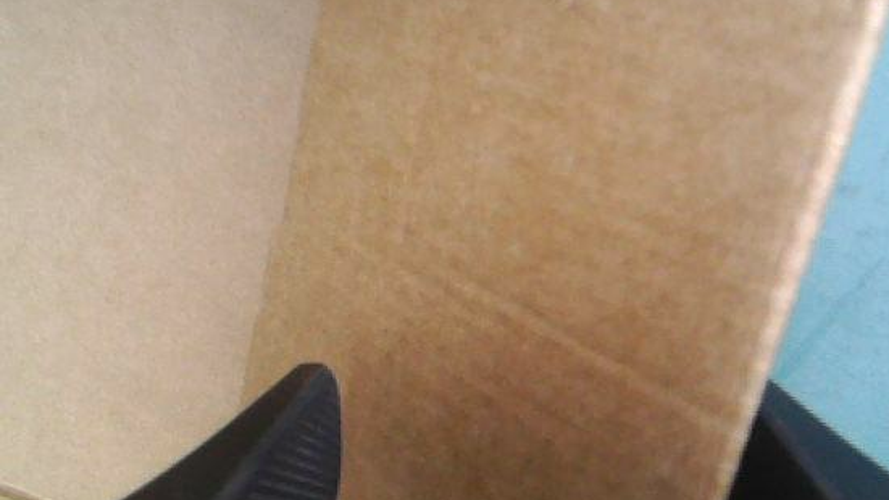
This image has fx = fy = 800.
vertical gripper jog to the box at pixel (533, 216) in wrist frame = 30 mm up
TCP to the box at pixel (533, 216) along tool axis = 10 mm
